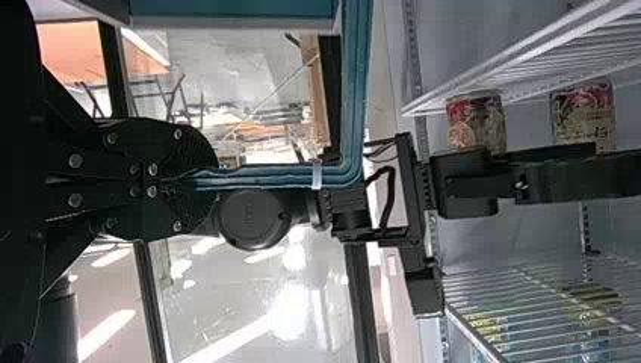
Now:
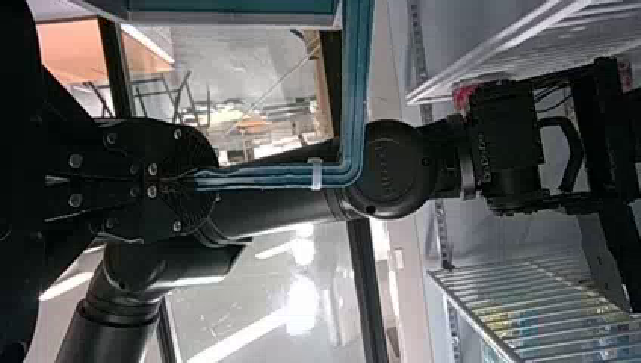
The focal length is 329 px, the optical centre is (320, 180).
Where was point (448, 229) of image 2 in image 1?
[439, 237]
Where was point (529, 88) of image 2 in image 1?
moved
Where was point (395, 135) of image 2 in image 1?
moved
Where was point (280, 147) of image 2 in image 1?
[273, 154]
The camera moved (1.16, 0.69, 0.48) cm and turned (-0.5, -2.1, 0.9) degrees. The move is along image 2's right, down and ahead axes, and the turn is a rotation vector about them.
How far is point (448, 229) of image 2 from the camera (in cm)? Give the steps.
Same point in image 1: (439, 237)
Lens distortion: small
Corrected for the turn = (439, 237) rotated by (0.5, 2.1, -0.9) degrees = (454, 233)
Disparity in x = 454 − 448 = 6 px, too small to triangulate
Depth ≈ 55.1 cm
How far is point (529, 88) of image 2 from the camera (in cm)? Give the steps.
Same point in image 1: it moved, so can't triangulate
Depth ≈ 23.7 cm
